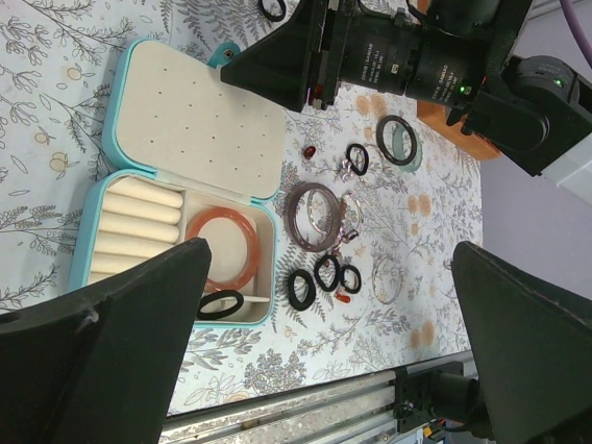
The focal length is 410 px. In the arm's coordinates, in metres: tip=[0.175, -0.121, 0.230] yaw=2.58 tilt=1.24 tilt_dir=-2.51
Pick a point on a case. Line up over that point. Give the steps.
Case: at (195, 144)
Where the gripper would land: (102, 263)
Error right in the picture ≈ 0.051 m
Error up in the picture ≈ 0.098 m
Picture right, in the arm's axes = (cos(yaw), sin(yaw)) = (cos(2.58), sin(2.58)) = (-0.846, 0.533)
Picture up, in the arm's axes = (-sin(yaw), cos(yaw)) = (-0.533, -0.846)
Move = error right * picture right + error up * picture up = 0.051 * (-0.846, 0.533) + 0.098 * (-0.533, -0.846) = (-0.095, -0.056) m
New position = tip + move = (0.175, -0.121) + (-0.095, -0.056) = (0.080, -0.177) m
Distance to move = sqrt((-0.095)^2 + (-0.056)^2) = 0.110 m
Already lined up (within 0.02 m)? 0.110 >= 0.02, so no
